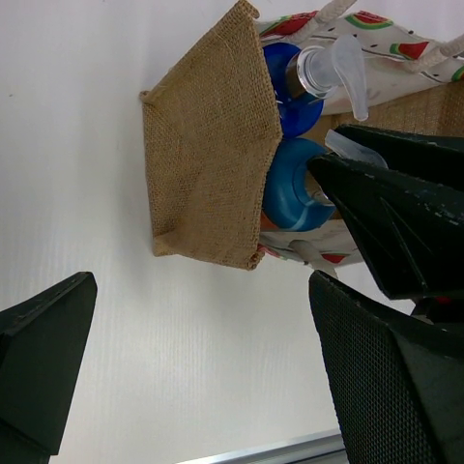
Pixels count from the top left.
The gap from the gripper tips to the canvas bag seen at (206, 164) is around 5.2 inches.
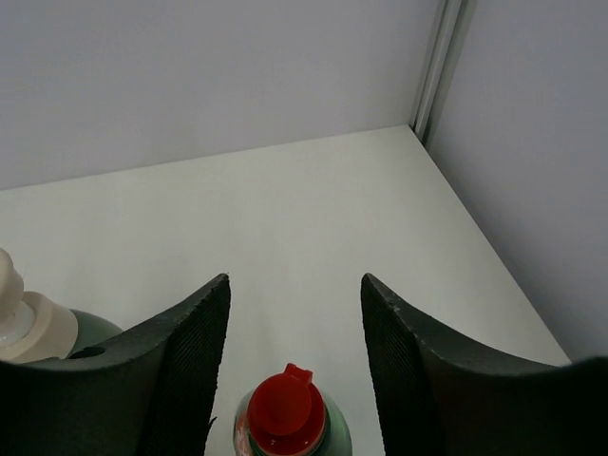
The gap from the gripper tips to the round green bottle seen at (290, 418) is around 1.9 inches.
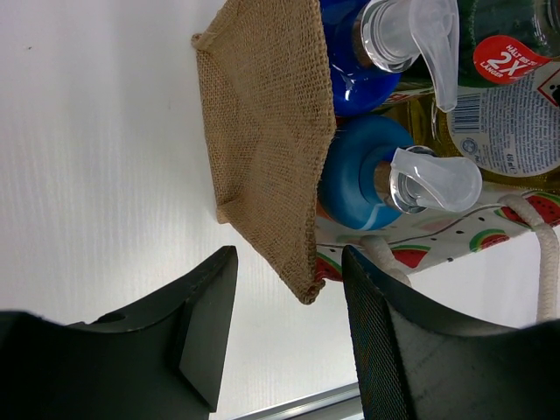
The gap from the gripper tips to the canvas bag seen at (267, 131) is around 3.2 inches.
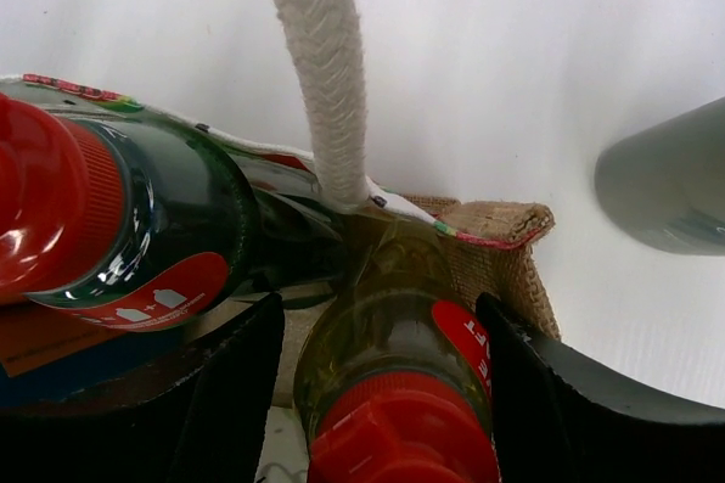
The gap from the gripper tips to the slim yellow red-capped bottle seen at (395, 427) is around 3.1 inches.
